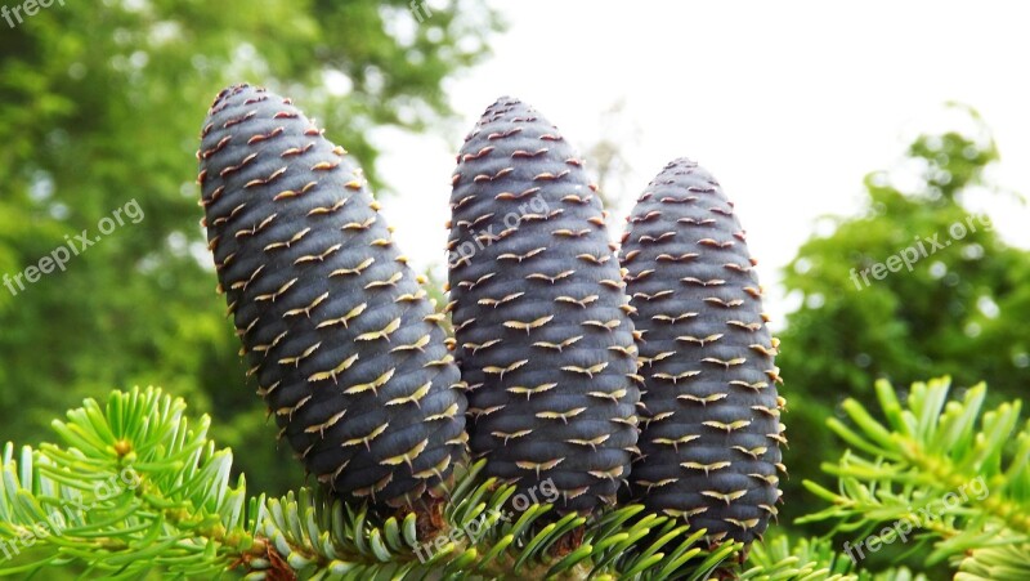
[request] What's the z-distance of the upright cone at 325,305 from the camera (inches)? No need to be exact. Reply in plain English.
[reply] Looks like 8 inches.
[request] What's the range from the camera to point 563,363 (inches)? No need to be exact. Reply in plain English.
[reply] Point 563,363 sits about 8 inches away.
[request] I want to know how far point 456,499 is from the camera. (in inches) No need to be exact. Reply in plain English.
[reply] Estimated at 8 inches.
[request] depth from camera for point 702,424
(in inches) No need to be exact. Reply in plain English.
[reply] That's 9 inches.
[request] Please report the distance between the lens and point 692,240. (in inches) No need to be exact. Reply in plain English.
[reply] It's about 9 inches away.
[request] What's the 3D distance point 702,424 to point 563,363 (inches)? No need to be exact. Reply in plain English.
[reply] It's about 1 inch.
